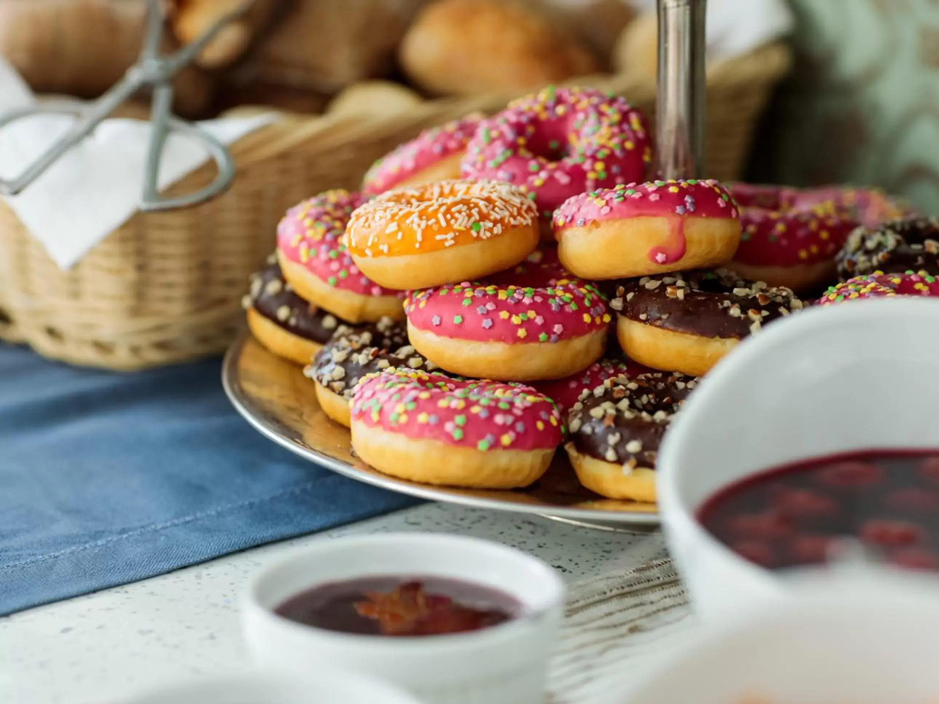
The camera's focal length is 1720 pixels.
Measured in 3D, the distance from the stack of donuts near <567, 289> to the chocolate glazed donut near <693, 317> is 5 cm.
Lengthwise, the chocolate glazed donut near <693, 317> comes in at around 7 cm.
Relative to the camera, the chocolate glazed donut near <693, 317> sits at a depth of 65 cm.
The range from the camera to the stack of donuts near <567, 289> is 67 cm.
